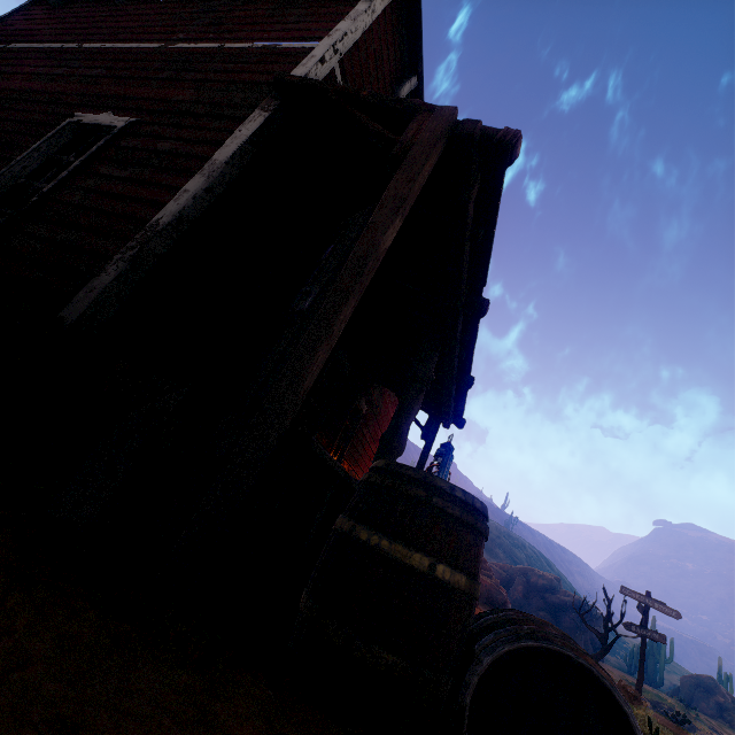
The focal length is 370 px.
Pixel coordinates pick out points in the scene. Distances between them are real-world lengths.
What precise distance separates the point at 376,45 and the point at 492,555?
62.6 metres

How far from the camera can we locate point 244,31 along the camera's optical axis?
4738mm

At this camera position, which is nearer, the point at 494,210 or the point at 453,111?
the point at 453,111

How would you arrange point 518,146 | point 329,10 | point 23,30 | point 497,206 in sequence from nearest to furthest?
1. point 518,146
2. point 497,206
3. point 329,10
4. point 23,30

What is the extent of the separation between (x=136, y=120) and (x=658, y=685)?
55734 millimetres

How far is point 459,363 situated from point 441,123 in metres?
3.94

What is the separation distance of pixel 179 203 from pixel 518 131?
8.87ft

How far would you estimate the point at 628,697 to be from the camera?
8.65m

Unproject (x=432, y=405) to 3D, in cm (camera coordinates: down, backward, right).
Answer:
(85, -809, 143)

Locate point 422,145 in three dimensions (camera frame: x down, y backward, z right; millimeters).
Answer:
(-1586, -2623, 389)

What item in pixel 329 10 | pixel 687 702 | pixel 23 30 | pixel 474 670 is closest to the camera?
pixel 474 670

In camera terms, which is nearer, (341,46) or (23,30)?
(341,46)

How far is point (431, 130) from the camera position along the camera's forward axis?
2.70 metres

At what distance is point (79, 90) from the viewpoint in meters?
4.63

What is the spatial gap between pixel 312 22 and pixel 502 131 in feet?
11.4

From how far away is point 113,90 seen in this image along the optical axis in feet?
14.6

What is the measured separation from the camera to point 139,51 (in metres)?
4.98

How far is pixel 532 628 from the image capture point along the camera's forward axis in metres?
1.48

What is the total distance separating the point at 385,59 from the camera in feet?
17.0

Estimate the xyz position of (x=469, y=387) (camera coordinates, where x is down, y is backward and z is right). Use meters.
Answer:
(0.34, -6.16, 1.70)

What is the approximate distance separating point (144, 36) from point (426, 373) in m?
6.34

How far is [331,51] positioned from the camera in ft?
13.3
